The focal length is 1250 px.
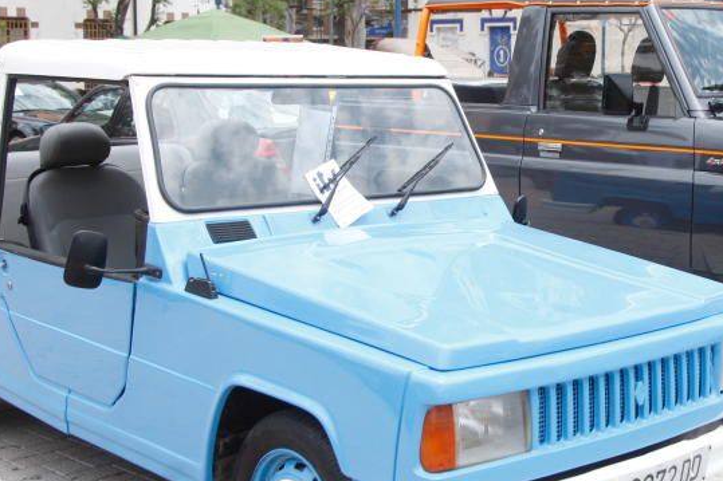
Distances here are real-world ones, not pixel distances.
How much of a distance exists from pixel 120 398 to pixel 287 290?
994 mm

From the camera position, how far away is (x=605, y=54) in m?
7.57

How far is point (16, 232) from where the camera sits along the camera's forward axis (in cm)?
563

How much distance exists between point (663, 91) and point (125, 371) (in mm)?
3897

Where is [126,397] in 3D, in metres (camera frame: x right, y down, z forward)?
(-0.84, 0.56, 4.60)

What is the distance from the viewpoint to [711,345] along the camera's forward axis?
420 centimetres

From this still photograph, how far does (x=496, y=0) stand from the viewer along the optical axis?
26.8 ft

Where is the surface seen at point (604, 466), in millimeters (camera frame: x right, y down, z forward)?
(767, 718, 3915)

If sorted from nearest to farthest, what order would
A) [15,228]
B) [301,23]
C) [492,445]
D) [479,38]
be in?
[492,445], [15,228], [479,38], [301,23]

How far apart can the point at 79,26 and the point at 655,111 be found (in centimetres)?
2763

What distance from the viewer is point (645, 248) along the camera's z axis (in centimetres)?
730

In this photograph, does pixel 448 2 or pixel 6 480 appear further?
pixel 448 2

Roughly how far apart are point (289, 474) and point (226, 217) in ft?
3.33

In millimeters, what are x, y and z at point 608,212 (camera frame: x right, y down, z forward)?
(1482, -170, 7437)

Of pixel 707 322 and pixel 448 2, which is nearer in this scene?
pixel 707 322

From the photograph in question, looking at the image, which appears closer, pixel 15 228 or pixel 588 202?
pixel 15 228

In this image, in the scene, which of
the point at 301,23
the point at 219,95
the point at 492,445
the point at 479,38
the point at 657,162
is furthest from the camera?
the point at 301,23

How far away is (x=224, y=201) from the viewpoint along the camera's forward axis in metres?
4.60

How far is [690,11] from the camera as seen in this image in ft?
24.1

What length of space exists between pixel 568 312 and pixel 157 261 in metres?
1.43

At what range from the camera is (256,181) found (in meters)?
4.71

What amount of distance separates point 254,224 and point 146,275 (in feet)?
1.38

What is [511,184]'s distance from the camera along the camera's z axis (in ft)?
26.1
